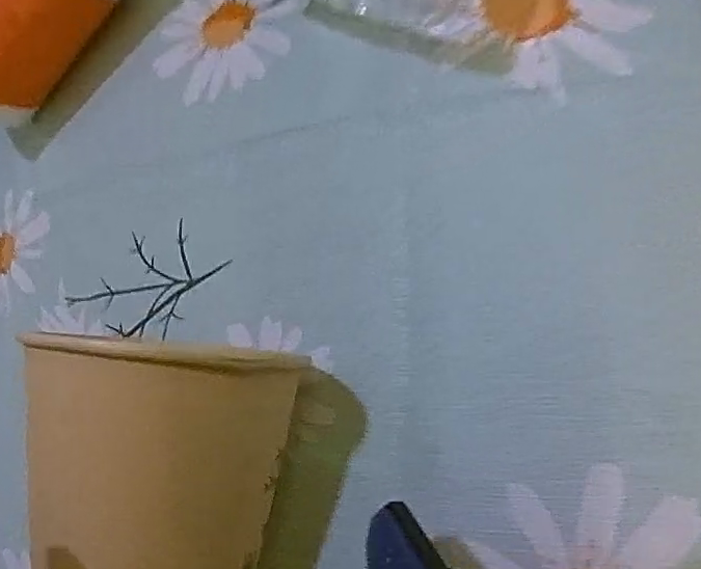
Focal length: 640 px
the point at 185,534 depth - 12.2 centimetres
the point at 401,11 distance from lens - 18.1 centimetres
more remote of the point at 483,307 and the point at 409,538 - the point at 483,307
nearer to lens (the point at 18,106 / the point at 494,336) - the point at 494,336
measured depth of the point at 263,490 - 14.0 centimetres
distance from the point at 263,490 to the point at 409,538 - 4.9 centimetres
